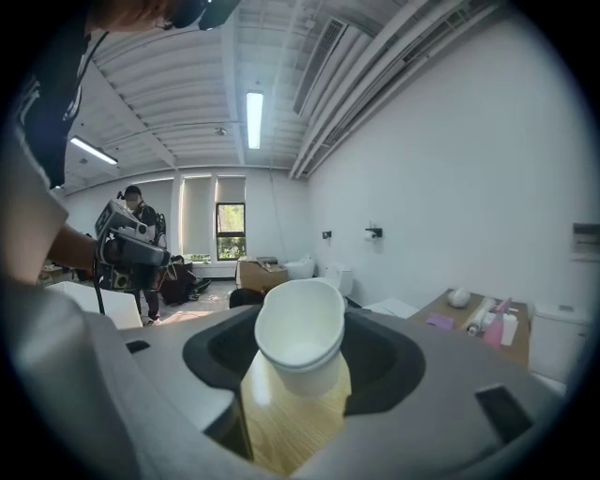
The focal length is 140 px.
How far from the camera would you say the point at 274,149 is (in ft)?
8.471

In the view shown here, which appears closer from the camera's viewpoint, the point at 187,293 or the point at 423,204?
the point at 423,204

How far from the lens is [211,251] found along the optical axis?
2903mm

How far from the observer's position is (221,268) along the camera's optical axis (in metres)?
2.866

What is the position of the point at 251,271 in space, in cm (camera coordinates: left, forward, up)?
(74.9, 203.4, -50.1)

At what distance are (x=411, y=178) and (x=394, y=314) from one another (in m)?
1.083

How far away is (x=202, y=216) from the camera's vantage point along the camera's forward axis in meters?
2.836

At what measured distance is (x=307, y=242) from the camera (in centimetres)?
335.7

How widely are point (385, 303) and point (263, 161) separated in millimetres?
3329

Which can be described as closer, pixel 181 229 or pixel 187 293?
pixel 187 293

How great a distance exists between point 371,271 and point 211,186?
3552 mm

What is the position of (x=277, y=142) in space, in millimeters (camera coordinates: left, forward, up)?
(462, 2345, 1797)

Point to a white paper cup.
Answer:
(301, 331)

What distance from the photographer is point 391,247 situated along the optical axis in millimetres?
1239

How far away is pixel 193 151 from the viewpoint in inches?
87.63

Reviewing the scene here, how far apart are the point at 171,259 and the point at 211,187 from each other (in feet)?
6.205

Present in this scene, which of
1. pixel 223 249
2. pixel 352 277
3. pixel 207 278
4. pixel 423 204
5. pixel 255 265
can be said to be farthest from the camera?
pixel 223 249

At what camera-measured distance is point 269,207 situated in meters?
3.173
